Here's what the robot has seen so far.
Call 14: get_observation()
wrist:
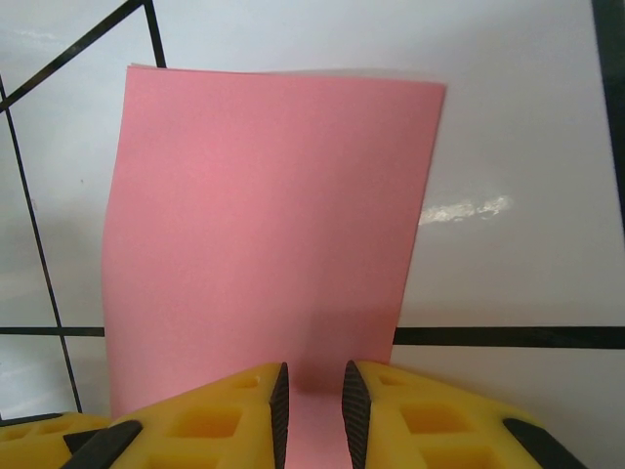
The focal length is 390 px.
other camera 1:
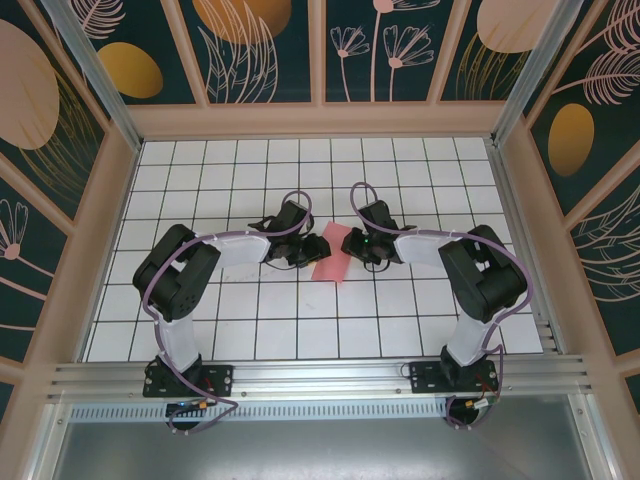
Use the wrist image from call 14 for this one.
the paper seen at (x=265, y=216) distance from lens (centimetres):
10
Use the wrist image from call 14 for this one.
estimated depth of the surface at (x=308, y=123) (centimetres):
9
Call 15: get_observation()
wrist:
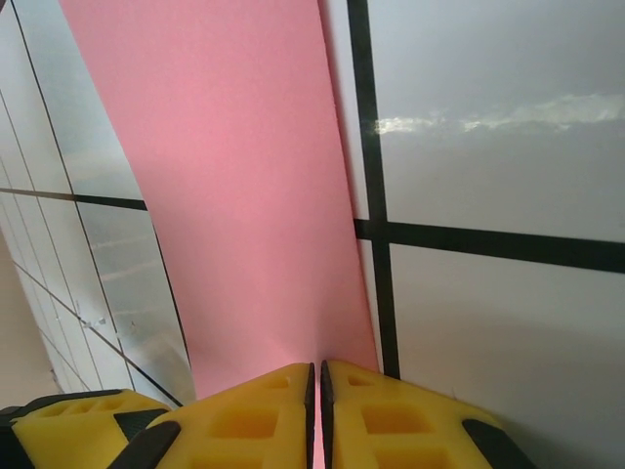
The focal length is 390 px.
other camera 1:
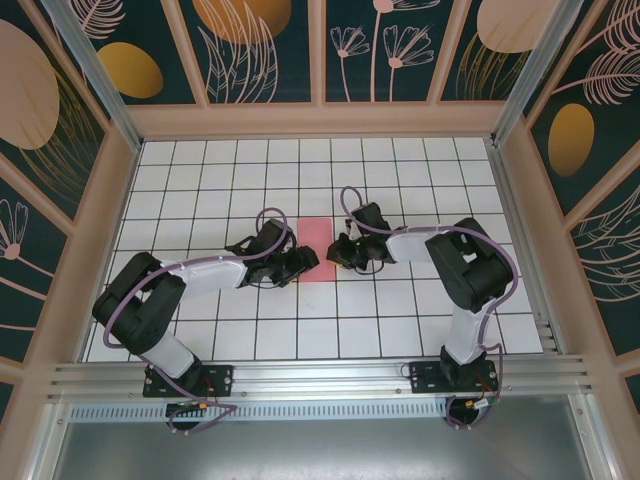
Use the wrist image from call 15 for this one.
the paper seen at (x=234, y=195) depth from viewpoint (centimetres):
10
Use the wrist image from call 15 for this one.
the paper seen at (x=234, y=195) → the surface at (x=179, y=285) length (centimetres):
6
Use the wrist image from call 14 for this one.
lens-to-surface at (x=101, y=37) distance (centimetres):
12
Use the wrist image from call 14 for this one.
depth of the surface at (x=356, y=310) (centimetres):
9
